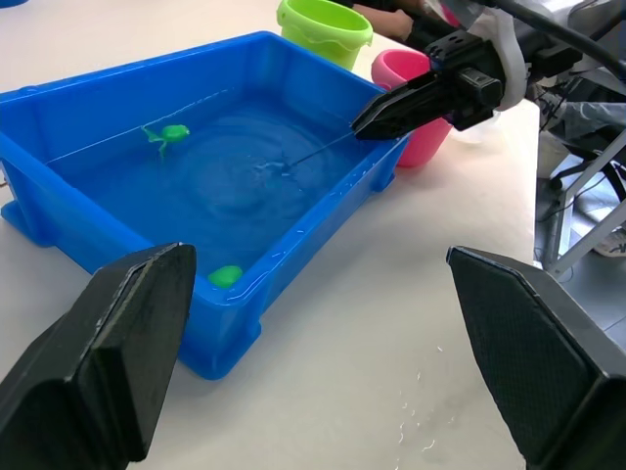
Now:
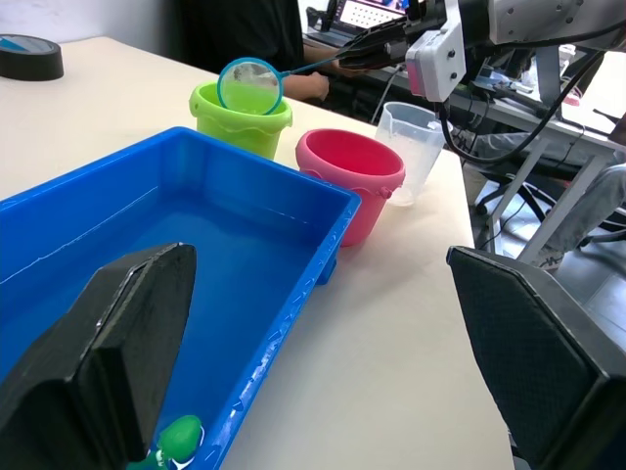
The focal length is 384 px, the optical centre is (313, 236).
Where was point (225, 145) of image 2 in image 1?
[306, 51]
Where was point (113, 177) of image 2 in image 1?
[206, 65]
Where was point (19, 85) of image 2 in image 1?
out of view
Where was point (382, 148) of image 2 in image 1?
hidden
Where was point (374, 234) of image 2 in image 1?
[435, 161]
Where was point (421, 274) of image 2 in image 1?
[474, 204]
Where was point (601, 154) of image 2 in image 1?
out of view
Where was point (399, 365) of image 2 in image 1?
[438, 269]
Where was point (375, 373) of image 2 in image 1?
[414, 270]
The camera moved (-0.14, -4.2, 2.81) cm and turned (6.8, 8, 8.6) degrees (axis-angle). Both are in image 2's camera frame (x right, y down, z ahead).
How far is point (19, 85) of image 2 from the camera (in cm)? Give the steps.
In image 1: out of view, so can't triangulate
Depth by eye ≈ 49.9 cm
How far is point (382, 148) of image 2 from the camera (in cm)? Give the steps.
In image 1: hidden, so can't triangulate
Depth by eye ≈ 36.7 cm
